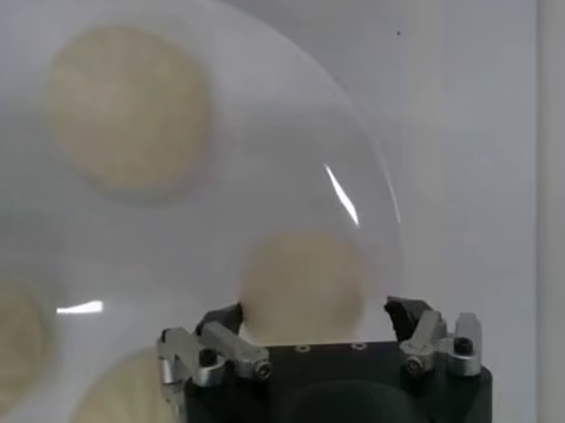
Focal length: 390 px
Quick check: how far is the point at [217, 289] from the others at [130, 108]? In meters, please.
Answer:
About 0.117 m.
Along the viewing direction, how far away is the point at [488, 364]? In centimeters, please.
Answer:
About 32.4 cm.
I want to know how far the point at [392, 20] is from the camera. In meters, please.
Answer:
About 0.304 m.
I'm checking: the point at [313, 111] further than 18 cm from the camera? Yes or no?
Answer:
Yes.
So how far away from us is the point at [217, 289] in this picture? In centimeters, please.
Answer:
About 24.2 cm.
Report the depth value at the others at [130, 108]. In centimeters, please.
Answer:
About 22.3 cm.
